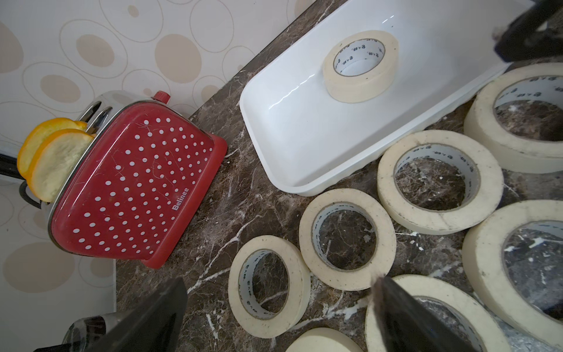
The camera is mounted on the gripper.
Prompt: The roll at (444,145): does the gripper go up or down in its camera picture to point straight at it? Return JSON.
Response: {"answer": "up"}

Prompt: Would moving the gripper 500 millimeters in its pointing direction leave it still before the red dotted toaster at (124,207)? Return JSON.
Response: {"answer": false}

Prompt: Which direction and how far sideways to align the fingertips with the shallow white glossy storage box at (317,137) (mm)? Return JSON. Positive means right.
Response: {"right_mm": 68}

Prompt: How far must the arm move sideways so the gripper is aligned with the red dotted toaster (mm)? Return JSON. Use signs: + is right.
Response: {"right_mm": -238}

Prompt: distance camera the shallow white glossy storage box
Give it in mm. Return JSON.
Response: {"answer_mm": 351}

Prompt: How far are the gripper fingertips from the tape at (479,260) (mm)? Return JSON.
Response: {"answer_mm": 216}

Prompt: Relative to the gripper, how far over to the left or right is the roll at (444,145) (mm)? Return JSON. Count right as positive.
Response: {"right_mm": 197}

